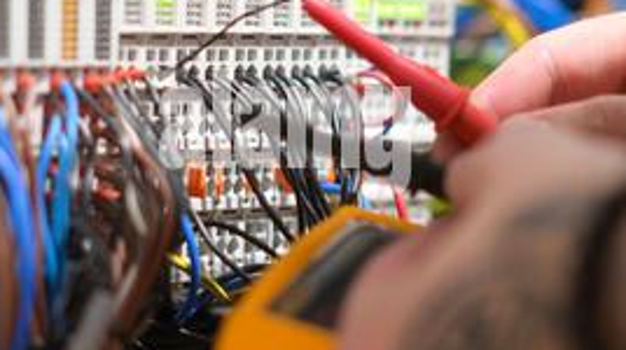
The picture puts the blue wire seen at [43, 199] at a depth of 699 mm.
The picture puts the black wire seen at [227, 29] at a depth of 799 mm.
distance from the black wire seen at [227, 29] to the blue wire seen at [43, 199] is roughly 135 mm
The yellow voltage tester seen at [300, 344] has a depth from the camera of 649 mm.
